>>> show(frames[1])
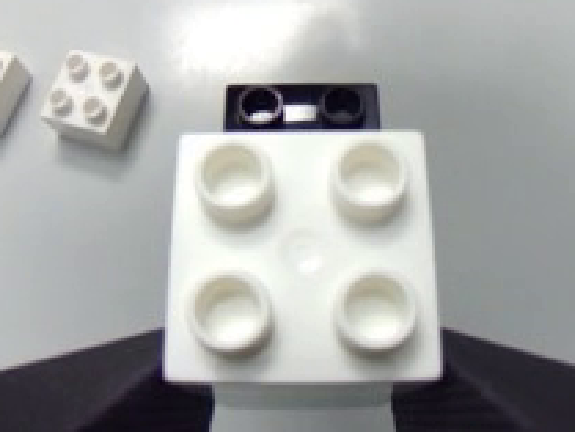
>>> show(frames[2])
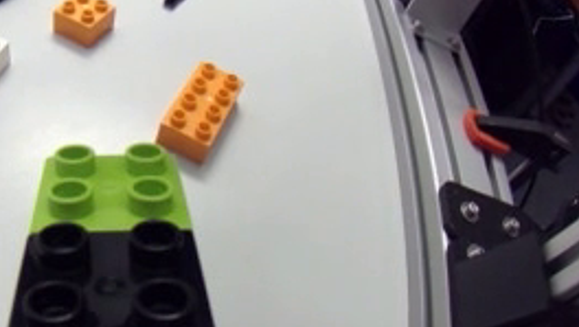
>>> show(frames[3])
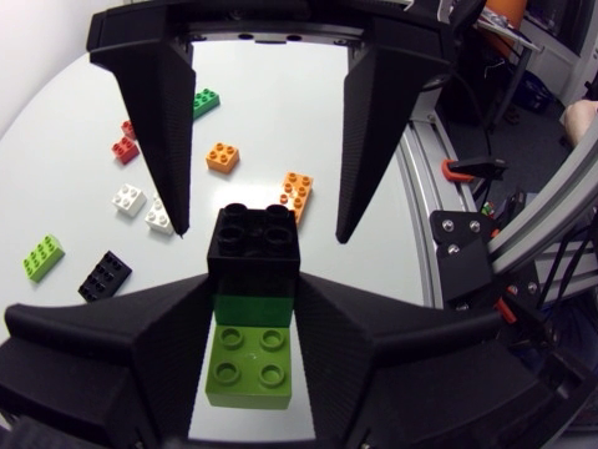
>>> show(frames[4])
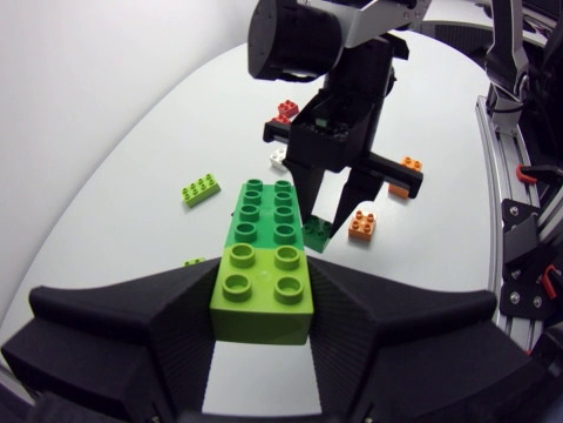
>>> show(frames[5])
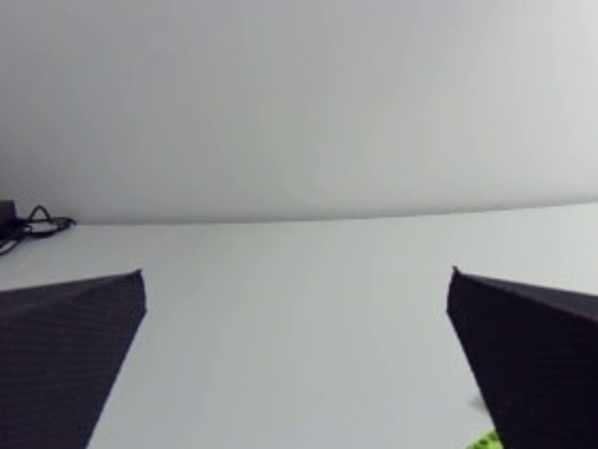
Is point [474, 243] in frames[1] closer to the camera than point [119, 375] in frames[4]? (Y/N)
N
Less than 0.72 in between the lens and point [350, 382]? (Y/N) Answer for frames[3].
N
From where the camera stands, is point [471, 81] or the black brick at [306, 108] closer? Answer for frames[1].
black brick at [306, 108]
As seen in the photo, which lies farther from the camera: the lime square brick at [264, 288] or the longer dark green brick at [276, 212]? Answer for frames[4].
longer dark green brick
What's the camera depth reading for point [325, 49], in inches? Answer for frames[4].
6.3
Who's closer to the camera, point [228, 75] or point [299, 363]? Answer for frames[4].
point [299, 363]
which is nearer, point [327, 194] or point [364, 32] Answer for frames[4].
point [364, 32]
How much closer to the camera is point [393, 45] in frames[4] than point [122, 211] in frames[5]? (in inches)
25.0
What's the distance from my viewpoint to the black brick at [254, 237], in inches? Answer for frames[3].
4.1
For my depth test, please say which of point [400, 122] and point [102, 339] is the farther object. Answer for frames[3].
point [400, 122]
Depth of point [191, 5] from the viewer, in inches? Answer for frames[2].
14.9
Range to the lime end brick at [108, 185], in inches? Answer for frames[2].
3.9
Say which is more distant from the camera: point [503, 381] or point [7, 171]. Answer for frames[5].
point [7, 171]
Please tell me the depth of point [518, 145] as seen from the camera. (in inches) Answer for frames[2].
14.1
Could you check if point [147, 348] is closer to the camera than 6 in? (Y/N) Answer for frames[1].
Y
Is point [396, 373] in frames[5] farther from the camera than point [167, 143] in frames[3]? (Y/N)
Y
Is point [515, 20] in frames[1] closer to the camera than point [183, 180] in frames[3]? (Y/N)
N
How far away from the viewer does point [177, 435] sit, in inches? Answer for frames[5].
12.9
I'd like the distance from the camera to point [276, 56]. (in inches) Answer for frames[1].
9.8
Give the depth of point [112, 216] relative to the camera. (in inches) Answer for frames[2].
3.6
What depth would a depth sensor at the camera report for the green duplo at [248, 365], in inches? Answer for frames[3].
3.8
